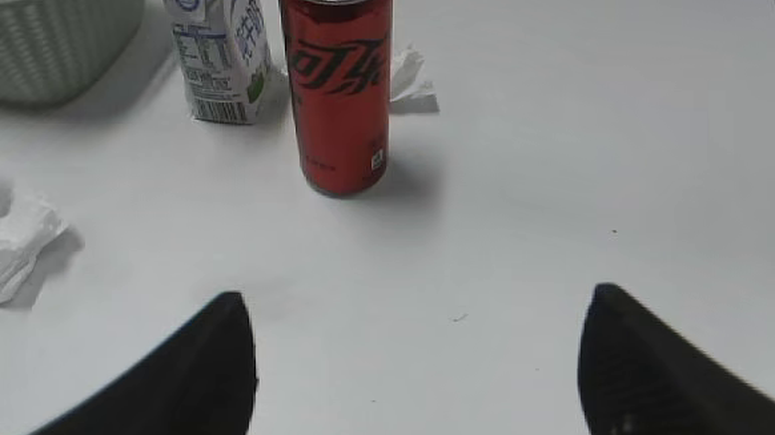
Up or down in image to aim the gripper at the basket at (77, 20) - Up.
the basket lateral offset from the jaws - Left by 0.19 metres.
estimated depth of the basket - 0.38 metres.
